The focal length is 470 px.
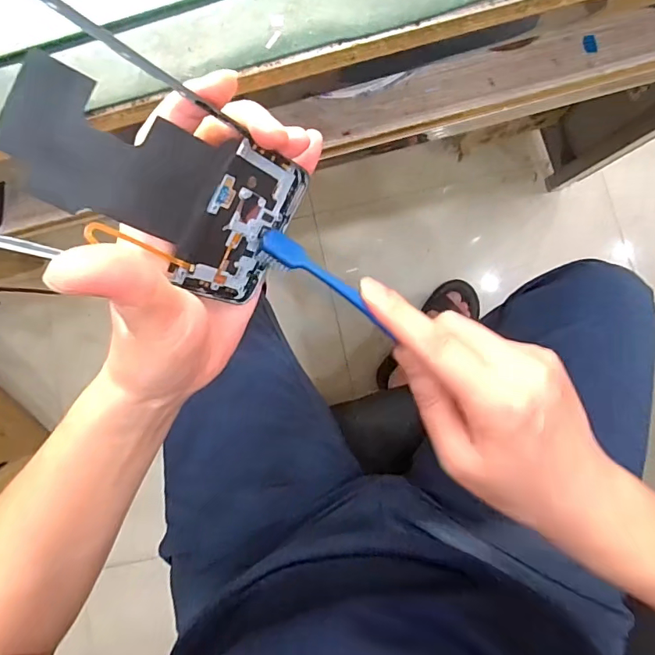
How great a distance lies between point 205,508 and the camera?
0.492 m

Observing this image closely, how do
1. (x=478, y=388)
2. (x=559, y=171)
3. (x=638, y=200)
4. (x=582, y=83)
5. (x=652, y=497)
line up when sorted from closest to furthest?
1. (x=478, y=388)
2. (x=652, y=497)
3. (x=582, y=83)
4. (x=559, y=171)
5. (x=638, y=200)

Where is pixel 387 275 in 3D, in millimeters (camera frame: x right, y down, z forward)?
(123, -118, 973)

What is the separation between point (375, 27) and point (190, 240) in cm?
13.8

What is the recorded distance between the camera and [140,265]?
0.154 metres

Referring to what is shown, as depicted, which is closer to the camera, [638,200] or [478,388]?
[478,388]

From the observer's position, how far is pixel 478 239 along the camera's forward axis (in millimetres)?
934

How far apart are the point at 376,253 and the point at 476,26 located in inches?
29.19

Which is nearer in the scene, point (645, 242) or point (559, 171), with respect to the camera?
point (559, 171)

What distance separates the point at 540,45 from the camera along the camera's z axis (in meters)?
0.345

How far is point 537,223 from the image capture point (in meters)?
0.937

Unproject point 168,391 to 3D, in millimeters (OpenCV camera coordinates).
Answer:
(-75, 27, 230)

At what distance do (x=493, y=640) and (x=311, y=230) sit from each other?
0.771 m

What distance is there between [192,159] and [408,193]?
813 mm

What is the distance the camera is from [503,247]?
93.4cm

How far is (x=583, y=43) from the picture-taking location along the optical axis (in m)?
0.345

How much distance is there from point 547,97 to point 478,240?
1.922ft

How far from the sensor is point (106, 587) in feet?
3.563

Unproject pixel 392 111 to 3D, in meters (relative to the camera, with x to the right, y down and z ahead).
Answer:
(0.052, -0.177, 0.356)

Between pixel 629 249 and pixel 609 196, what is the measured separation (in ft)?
0.380

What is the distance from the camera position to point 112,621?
108.4 cm

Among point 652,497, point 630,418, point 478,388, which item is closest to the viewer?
point 478,388

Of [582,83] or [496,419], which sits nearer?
[496,419]
